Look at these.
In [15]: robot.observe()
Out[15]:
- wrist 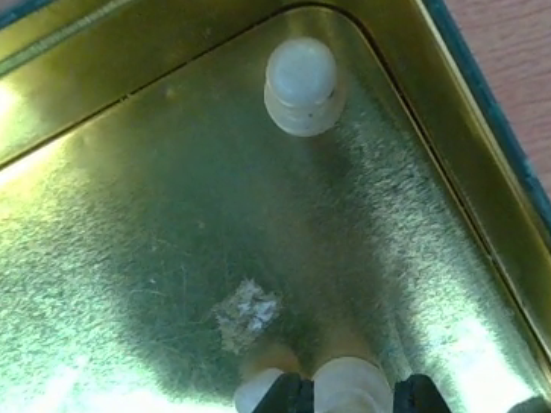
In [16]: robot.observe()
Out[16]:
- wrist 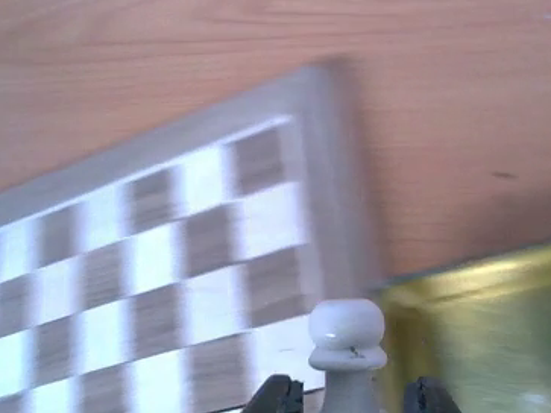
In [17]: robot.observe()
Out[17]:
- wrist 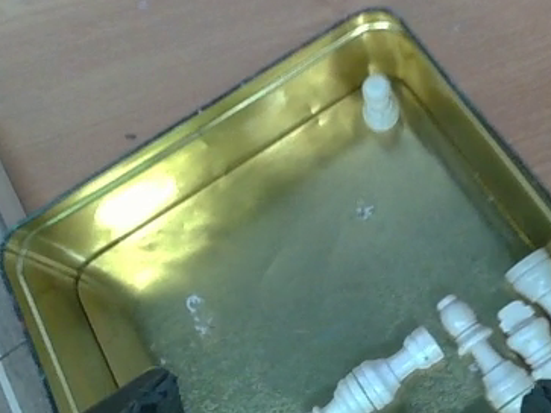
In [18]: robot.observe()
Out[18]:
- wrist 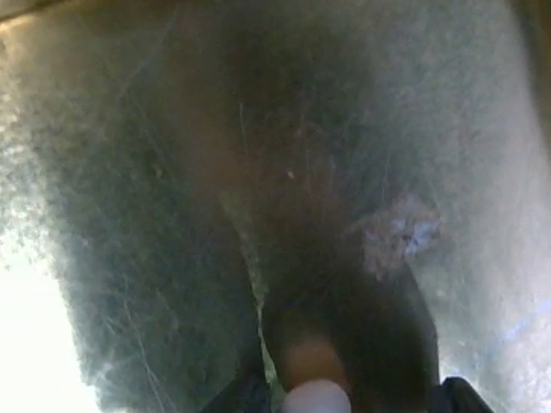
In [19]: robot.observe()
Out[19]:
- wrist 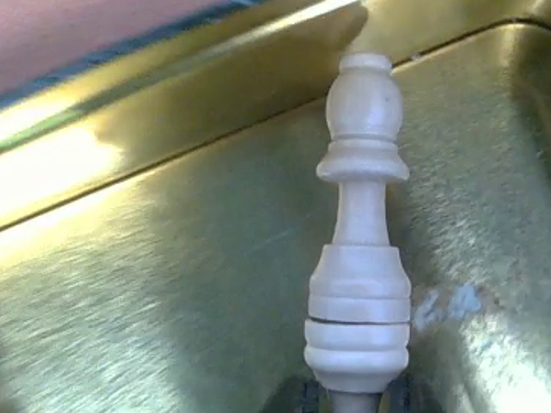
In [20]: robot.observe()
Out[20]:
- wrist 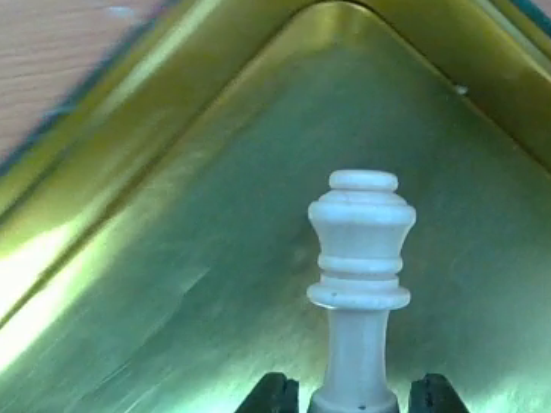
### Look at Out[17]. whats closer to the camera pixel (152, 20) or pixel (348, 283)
pixel (348, 283)

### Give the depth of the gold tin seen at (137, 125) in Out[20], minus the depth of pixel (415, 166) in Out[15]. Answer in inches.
0.8 inches

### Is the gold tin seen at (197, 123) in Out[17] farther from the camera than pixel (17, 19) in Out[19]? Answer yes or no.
yes

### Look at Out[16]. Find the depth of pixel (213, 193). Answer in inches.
approximately 10.9 inches

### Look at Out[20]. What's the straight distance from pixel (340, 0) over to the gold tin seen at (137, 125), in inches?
approximately 2.2 inches

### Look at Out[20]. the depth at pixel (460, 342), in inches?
approximately 5.1 inches

